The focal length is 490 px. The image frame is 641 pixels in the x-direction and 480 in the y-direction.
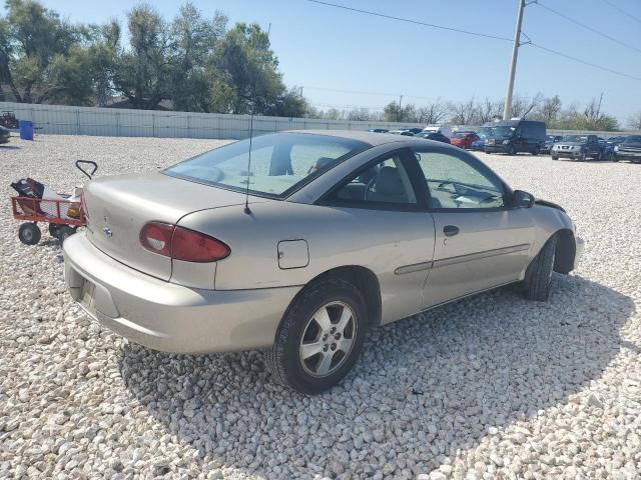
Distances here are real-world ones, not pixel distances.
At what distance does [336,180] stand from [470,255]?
1339 millimetres

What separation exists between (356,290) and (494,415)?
109cm

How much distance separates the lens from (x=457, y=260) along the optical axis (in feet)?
11.6

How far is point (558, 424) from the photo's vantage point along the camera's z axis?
281 cm

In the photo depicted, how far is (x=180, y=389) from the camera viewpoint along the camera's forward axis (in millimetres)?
2932

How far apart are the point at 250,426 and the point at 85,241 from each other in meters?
1.58

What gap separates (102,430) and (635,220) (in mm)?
10229

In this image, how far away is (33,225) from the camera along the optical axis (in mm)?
5602

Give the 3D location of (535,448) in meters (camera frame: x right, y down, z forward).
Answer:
(1.14, 1.11, 2.59)

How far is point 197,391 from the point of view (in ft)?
9.59

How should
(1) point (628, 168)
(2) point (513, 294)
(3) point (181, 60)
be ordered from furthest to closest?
(3) point (181, 60), (1) point (628, 168), (2) point (513, 294)

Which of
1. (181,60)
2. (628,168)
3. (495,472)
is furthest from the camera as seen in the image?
(181,60)

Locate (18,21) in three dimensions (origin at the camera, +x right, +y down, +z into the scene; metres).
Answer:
(-27.07, -19.62, 43.56)

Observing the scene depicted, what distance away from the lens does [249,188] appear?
2889 mm

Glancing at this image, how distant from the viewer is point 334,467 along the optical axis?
2.38 m

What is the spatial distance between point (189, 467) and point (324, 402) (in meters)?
0.87

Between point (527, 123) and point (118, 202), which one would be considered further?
point (527, 123)

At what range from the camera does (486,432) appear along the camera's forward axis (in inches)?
107

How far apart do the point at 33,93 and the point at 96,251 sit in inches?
2027

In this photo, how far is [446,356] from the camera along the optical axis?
354 cm

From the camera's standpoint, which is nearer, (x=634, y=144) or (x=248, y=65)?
(x=634, y=144)

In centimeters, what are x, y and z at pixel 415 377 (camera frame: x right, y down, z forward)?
(63, 92, 323)

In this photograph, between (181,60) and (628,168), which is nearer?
(628,168)
